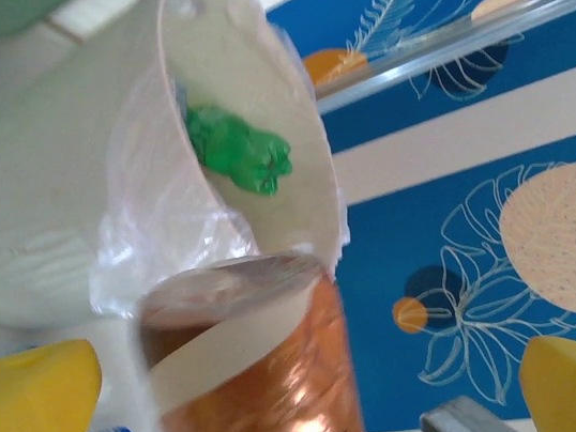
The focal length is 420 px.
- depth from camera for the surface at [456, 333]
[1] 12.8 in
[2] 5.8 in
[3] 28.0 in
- 3
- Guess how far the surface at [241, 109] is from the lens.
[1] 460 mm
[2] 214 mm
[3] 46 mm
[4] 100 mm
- 1
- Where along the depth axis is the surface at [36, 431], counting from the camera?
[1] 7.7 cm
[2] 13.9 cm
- 1
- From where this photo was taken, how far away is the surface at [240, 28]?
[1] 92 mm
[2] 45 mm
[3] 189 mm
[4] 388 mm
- 4
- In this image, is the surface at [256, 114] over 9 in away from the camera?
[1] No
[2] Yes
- 2
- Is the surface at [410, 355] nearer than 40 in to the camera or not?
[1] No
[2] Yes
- 2
